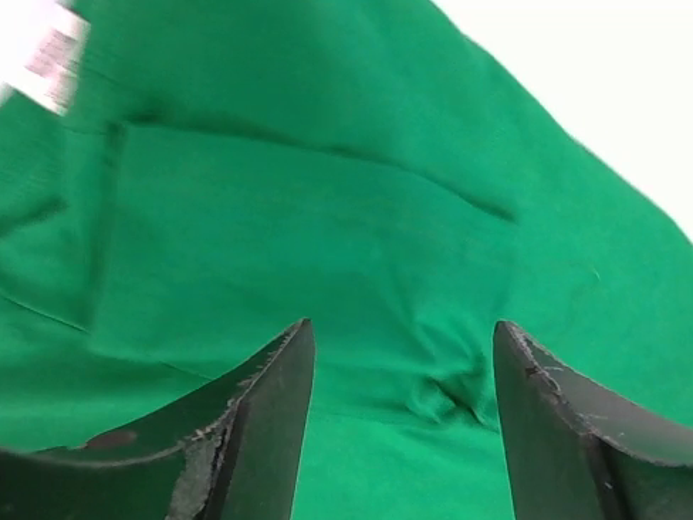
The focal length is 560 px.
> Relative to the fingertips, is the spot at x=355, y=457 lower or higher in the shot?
Lower.
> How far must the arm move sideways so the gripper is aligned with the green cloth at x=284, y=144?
0.042 metres left.
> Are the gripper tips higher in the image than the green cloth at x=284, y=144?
No.
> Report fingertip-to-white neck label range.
0.144 metres.
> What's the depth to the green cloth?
0.197 metres.
